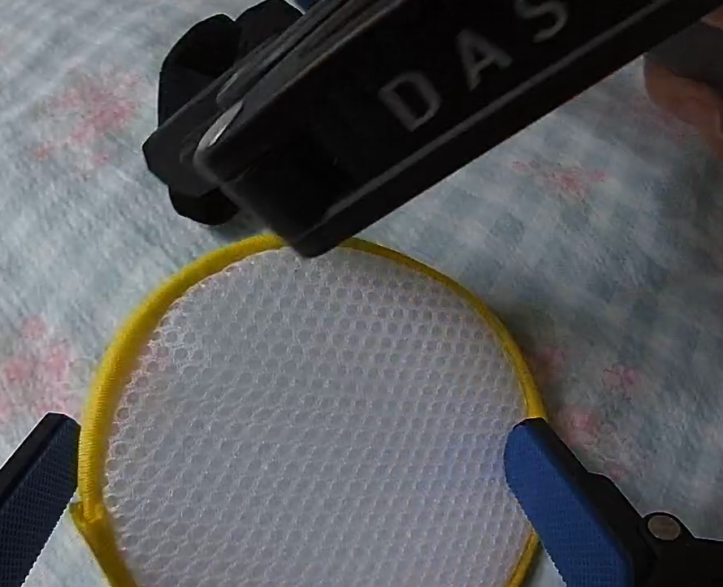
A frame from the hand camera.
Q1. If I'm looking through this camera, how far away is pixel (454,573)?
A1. About 98 millimeters.

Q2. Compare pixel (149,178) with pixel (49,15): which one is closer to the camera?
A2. Should be pixel (149,178).

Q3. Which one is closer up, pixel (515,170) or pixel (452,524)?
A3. Should be pixel (452,524).

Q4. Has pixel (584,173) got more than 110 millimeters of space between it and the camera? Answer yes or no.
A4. yes

